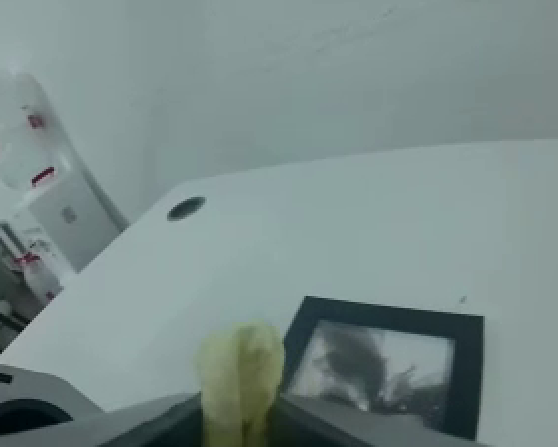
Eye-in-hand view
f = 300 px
Ranking the spot at (505, 366) and the spot at (459, 40) by distance from the camera, which comes out farther?
[a] the spot at (505, 366)
[b] the spot at (459, 40)
b
Ranking the spot at (187, 38) and the spot at (384, 42) by distance from the camera, which comes out farther?
[a] the spot at (384, 42)
[b] the spot at (187, 38)
b
Ranking the spot at (364, 201) and the spot at (30, 159) by distance from the camera, which comes out farther?
[a] the spot at (364, 201)
[b] the spot at (30, 159)
b
the spot at (151, 4) further than 44 centimeters from cam
[a] Yes
[b] No
a
